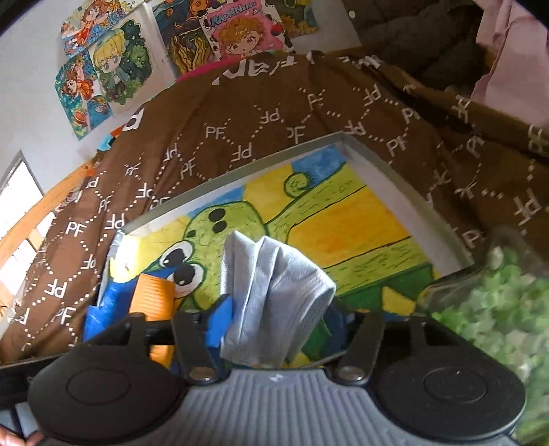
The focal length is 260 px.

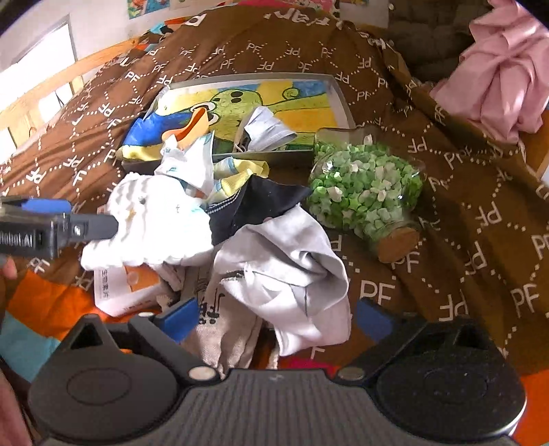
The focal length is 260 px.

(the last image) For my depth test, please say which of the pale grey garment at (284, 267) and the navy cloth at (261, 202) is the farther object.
The navy cloth
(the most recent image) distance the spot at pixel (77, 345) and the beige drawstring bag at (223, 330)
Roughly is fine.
0.12 m
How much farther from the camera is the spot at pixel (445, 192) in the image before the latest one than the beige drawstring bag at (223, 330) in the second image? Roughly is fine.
0.06 m
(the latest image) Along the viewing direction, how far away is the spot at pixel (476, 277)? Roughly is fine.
0.18 m
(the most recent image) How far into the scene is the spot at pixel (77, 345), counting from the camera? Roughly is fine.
0.06 m
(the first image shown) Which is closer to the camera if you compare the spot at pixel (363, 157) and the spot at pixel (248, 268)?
The spot at pixel (248, 268)
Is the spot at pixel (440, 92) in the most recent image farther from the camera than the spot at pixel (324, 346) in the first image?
Yes
